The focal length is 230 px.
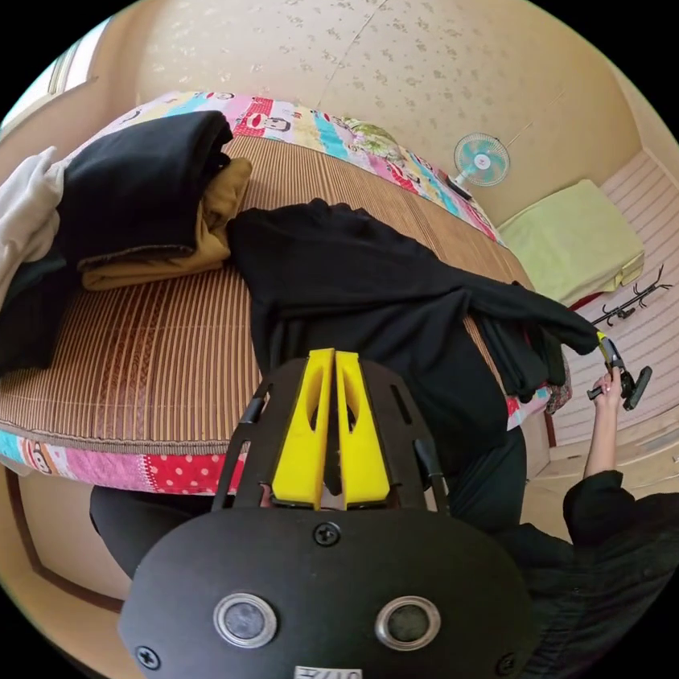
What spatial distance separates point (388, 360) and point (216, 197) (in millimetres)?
402

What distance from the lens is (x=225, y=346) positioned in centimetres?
28.5

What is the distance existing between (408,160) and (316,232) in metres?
1.266

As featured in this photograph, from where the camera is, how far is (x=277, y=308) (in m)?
0.306

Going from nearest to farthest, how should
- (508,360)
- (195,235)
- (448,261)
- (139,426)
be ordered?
(139,426) → (195,235) → (508,360) → (448,261)

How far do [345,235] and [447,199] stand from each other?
3.423 ft

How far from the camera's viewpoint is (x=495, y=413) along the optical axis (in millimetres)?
454

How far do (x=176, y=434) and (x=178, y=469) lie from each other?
44 millimetres

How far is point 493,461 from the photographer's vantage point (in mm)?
469

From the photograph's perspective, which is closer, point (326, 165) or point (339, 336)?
point (339, 336)

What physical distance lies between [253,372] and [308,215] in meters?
0.346

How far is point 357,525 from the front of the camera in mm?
45

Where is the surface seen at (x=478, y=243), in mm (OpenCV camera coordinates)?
(685, -488, 959)

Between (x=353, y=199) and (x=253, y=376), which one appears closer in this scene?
(x=253, y=376)

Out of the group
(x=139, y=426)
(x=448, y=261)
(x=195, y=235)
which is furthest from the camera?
(x=448, y=261)

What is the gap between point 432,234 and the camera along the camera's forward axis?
0.743 meters

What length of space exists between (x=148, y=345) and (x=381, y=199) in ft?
2.534

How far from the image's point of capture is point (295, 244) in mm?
387

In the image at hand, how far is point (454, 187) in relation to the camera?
1.289 meters

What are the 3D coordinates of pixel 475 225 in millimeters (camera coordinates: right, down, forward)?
(783, -670, 1094)

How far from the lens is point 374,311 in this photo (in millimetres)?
411

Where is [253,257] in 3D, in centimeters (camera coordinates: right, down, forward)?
(-13.4, -13.0, 33.0)

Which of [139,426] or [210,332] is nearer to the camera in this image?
[139,426]
